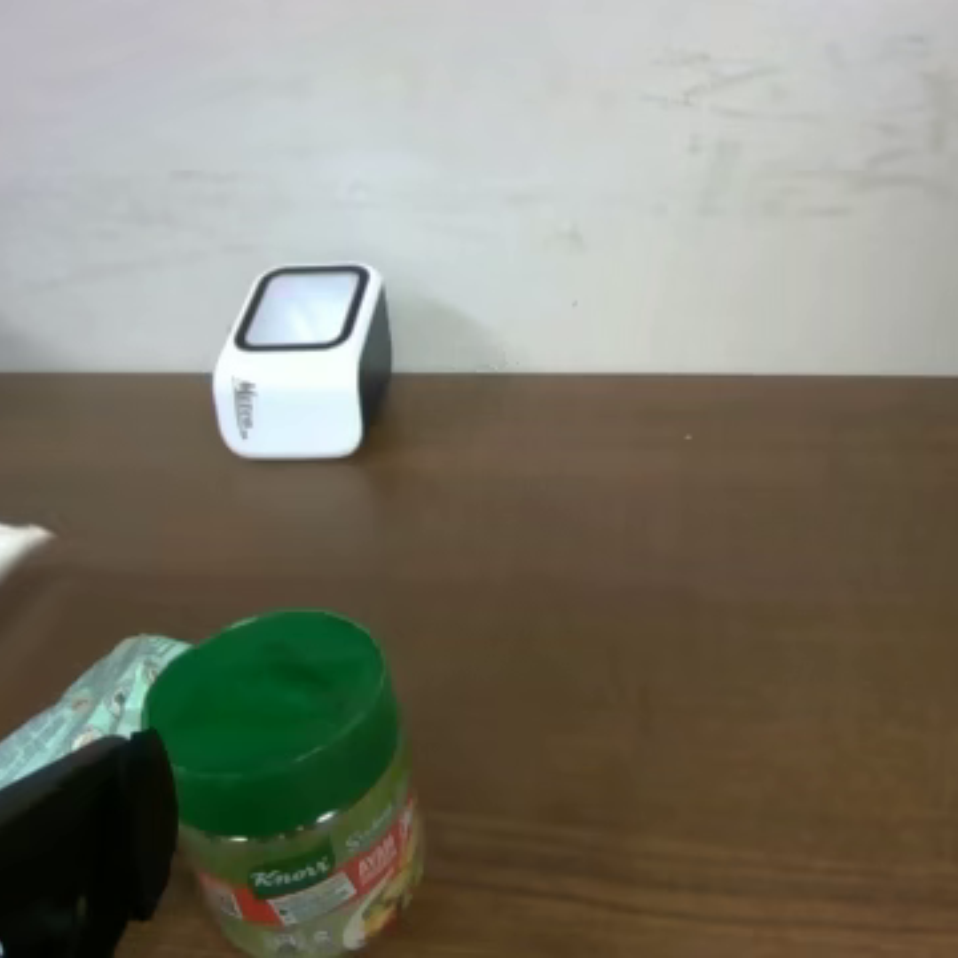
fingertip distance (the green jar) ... 158 mm
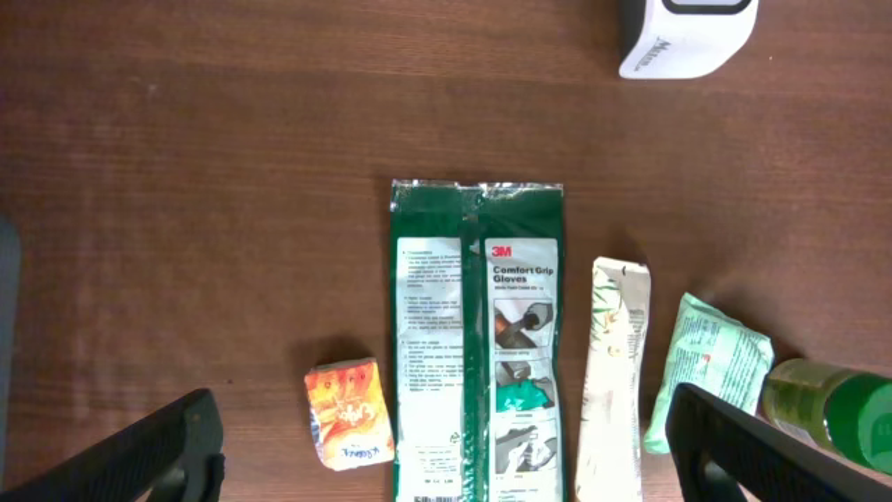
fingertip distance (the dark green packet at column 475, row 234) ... 274 mm
